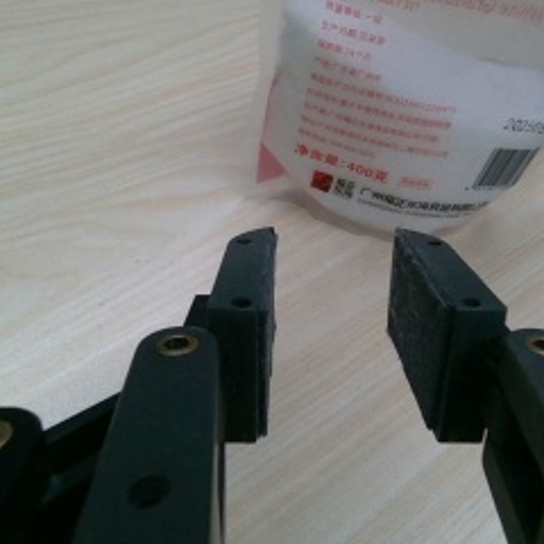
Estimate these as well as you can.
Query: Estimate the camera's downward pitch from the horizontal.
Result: 53°
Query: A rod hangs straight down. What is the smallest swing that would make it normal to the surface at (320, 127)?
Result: 88°
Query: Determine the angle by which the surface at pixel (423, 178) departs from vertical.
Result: 5°
